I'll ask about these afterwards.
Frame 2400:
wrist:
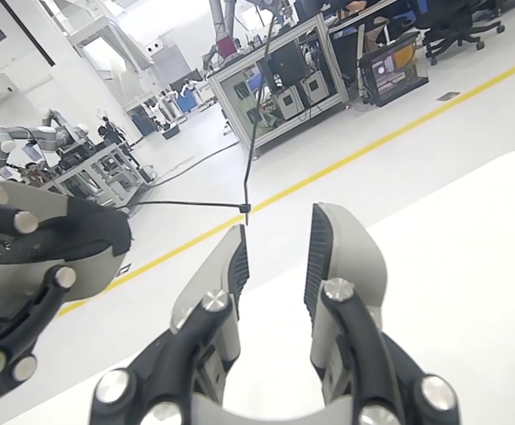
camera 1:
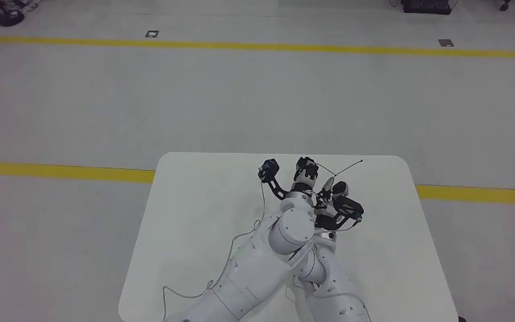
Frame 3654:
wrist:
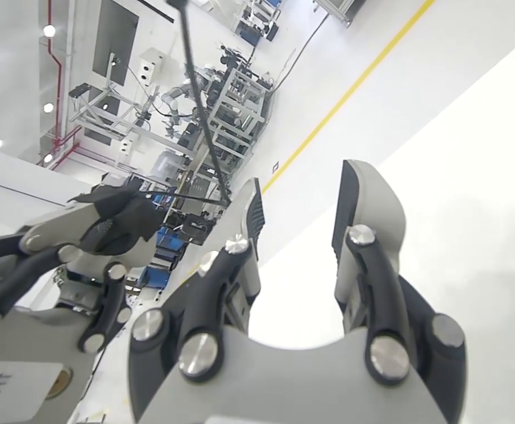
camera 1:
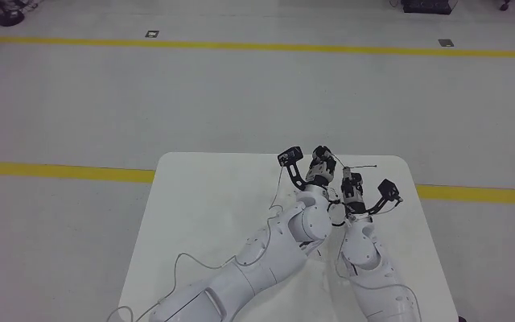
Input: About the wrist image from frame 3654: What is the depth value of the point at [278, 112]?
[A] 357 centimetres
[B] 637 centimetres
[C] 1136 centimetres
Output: A
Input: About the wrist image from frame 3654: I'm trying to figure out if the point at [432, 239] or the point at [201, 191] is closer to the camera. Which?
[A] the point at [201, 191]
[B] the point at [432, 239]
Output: B
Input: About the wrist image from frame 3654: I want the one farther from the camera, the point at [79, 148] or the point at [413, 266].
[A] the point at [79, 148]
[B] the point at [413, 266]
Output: A
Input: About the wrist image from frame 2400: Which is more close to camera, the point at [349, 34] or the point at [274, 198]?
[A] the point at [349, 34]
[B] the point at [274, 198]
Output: B
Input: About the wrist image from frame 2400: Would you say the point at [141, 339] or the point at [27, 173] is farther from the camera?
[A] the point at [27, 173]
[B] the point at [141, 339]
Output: A
